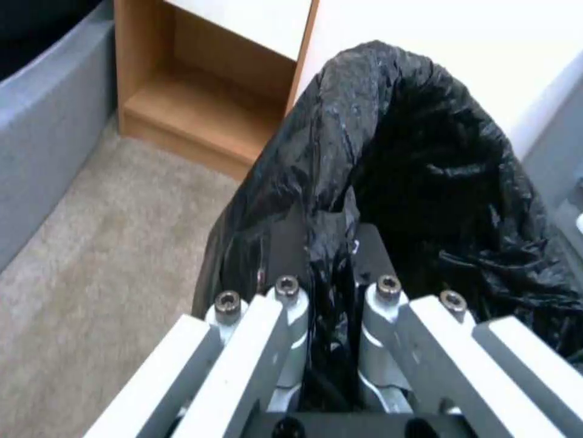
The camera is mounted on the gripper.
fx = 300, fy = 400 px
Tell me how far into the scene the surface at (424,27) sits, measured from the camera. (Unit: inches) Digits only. 34.1
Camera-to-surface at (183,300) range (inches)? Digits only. 21.2
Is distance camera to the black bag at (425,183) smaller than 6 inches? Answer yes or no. No.
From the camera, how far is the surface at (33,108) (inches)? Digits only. 17.9
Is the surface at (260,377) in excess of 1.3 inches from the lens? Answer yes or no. Yes.
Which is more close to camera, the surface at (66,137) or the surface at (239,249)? surface at (239,249)
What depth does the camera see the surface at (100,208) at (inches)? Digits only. 23.3
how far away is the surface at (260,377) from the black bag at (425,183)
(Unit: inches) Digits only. 8.6
